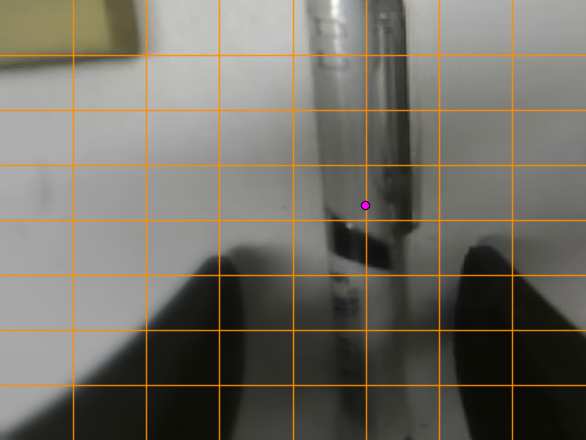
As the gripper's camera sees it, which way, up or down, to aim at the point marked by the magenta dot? up
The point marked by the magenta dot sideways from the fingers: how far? right 2 mm
